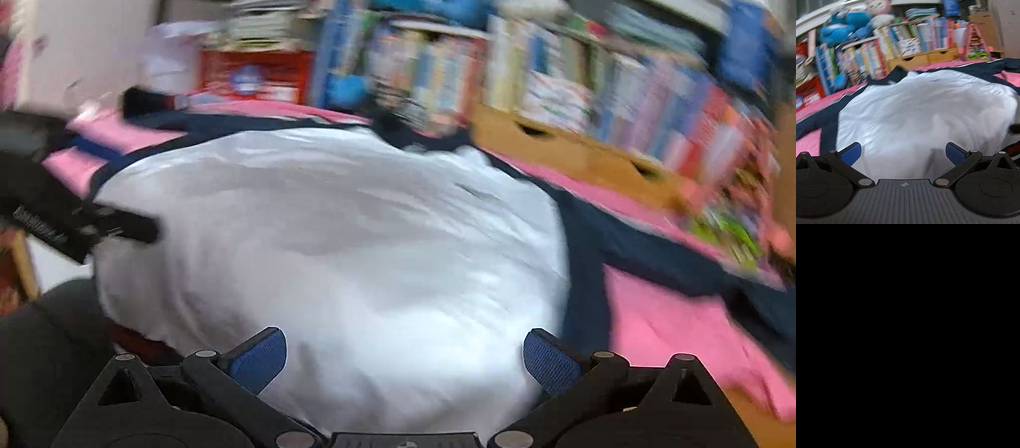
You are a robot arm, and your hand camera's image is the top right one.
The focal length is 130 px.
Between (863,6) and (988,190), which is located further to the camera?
(863,6)

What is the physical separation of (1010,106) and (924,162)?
0.193 meters

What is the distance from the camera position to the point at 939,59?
71.0 centimetres

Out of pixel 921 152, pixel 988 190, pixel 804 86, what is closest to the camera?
pixel 988 190

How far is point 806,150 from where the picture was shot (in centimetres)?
20.6

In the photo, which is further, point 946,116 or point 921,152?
point 946,116

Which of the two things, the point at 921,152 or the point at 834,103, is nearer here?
the point at 921,152

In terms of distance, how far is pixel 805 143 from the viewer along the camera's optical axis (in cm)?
23.0

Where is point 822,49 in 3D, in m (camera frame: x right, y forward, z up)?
(-0.418, 0.489, 0.313)

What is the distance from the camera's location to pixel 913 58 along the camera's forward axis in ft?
2.189

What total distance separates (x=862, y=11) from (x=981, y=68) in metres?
0.641

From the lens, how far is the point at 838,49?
545mm

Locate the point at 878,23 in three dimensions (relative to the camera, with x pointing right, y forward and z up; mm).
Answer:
(-161, 598, 495)

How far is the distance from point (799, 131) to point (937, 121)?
14.86 inches

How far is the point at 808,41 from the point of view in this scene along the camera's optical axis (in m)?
0.442

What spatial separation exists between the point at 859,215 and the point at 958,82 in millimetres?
357

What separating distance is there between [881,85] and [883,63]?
0.227m

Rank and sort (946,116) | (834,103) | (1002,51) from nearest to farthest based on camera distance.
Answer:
(946,116) < (834,103) < (1002,51)

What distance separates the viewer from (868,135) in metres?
0.205

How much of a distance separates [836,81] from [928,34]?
56.5cm

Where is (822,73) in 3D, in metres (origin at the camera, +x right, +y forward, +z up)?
(-0.422, 0.529, 0.190)

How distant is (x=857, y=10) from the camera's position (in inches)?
19.52

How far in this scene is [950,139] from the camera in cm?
16.0
